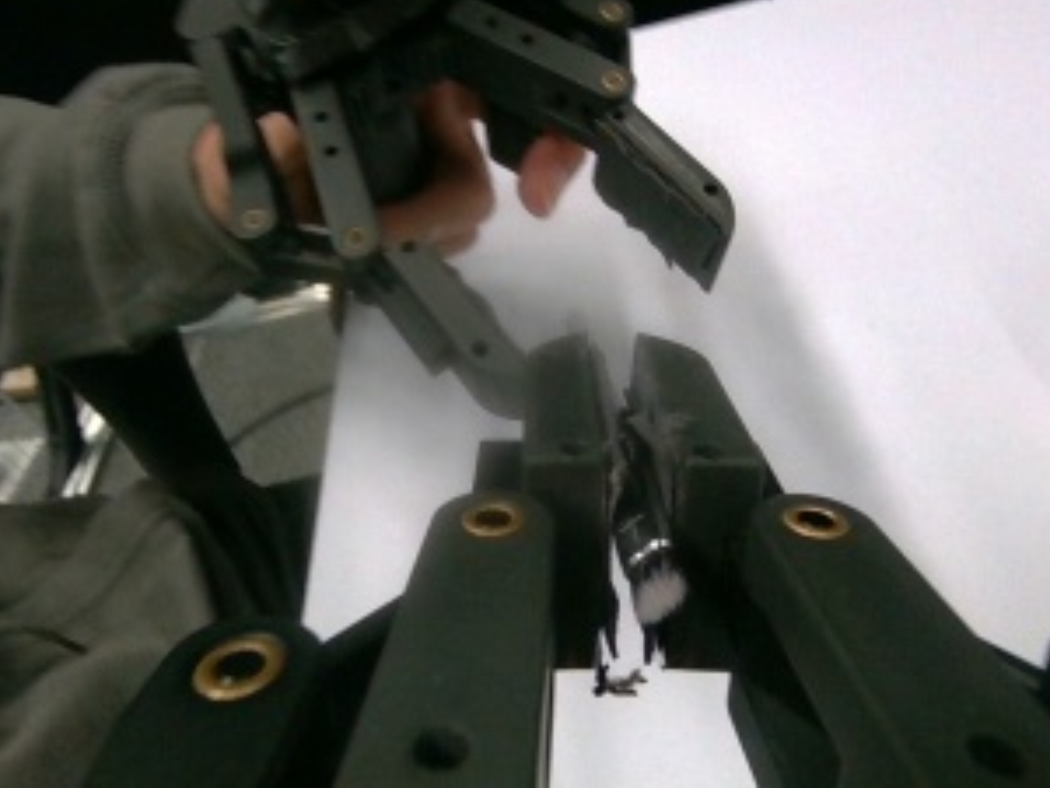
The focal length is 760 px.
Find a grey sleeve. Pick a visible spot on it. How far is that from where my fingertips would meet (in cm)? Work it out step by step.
Where the fingertips would meet: at (594, 411), depth ≈ 11.2 cm
Grey sleeve: at (12, 236), depth ≈ 27.8 cm
Ahead = object depth − fingertip depth = 27.8 − 11.2 = 16.6 cm
Right of the fingertips ≈ -20.1 cm
Down from the fingertips ≈ -5.5 cm
Total distance = √(ahead² + right² + down²) = √(16.6² + (-20.1)² + (-5.5)²) = 26.6 cm
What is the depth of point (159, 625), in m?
0.30
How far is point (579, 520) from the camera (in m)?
0.07
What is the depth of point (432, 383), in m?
0.31
